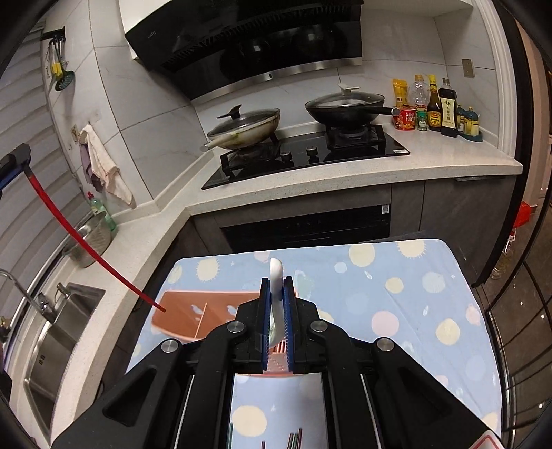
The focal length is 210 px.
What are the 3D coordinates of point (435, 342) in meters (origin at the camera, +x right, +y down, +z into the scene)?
(0.241, 0.168, 0.225)

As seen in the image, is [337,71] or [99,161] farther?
[337,71]

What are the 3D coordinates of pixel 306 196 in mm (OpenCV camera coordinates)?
(86, -106, 626)

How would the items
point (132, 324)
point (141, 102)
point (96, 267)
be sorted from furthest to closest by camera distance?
point (141, 102), point (96, 267), point (132, 324)

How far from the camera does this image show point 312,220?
2.241ft

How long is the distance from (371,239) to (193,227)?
0.638m

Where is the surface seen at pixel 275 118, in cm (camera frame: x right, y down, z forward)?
(-0.9, -44.0, 75.1)

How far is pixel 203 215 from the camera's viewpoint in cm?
72.2

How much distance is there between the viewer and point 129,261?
520 millimetres

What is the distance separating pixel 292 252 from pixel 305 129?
0.804 meters

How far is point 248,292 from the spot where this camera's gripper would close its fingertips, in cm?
11.1

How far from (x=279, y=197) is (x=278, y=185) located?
0.119ft

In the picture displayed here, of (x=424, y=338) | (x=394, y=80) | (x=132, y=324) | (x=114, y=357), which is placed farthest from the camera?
(x=394, y=80)

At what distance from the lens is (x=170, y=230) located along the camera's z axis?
610mm

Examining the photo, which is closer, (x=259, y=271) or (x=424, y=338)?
(x=424, y=338)

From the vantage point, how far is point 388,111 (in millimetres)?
434

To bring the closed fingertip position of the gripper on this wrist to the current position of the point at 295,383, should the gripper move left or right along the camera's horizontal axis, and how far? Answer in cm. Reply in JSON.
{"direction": "right", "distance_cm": 2.5}

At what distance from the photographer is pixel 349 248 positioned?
41.3cm

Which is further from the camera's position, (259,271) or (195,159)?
(195,159)

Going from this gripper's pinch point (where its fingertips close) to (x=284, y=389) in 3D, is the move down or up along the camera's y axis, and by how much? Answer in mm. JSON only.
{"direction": "down", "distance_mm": 191}

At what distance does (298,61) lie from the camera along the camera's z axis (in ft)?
2.423

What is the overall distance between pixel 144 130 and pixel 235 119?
37.6 cm

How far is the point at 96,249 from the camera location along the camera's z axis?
59.7 centimetres

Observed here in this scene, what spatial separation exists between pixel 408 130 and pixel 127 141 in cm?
116.3

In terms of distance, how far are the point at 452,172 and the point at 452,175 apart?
0.41 inches

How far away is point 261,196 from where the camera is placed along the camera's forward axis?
0.634 m

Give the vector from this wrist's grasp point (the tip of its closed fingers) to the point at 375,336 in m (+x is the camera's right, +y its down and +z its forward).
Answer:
(0.149, 0.122, 0.146)
